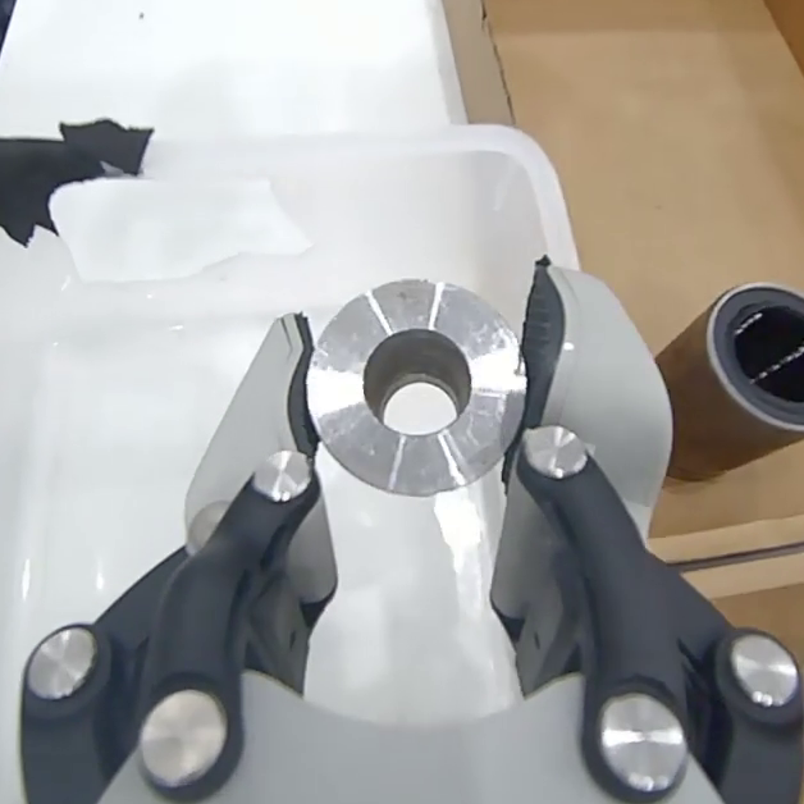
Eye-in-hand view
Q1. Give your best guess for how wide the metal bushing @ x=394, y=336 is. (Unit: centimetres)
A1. 3.8 centimetres.

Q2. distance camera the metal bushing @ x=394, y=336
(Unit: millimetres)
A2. 112 millimetres.

